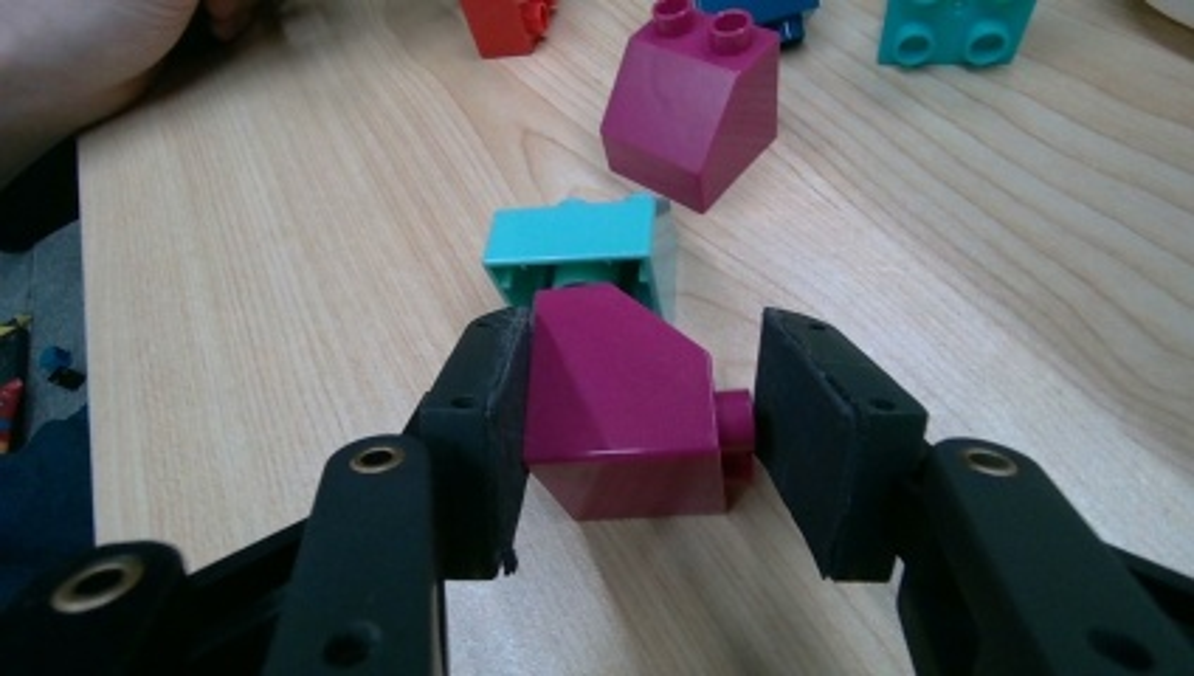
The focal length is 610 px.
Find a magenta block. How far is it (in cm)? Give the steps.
Pixel: (691, 125)
Opposite edges: (617, 76), (775, 129)
Apparent size = sqrt((775 - 617)^2 + (129 - 76)^2) = 167 px
True size: about 4.1 cm
Distance from the camera = focal length * true size / apparent size = 610 * 4.1 / 167 = 15.0 cm
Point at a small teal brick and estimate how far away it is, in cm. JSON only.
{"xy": [939, 32], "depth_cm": 14.9}
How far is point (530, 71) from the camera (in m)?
0.196
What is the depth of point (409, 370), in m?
0.143
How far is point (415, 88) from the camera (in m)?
0.206
